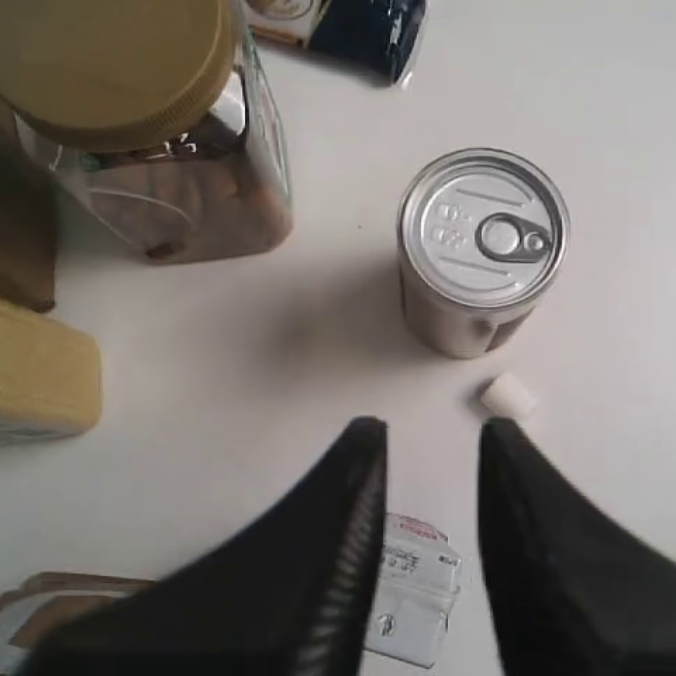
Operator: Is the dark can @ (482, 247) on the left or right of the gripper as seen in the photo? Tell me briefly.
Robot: With the gripper as reference, the dark can @ (482, 247) sits to the right.
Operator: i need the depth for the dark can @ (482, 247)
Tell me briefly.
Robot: Measured from the camera, the dark can @ (482, 247) is 29.1 cm away.
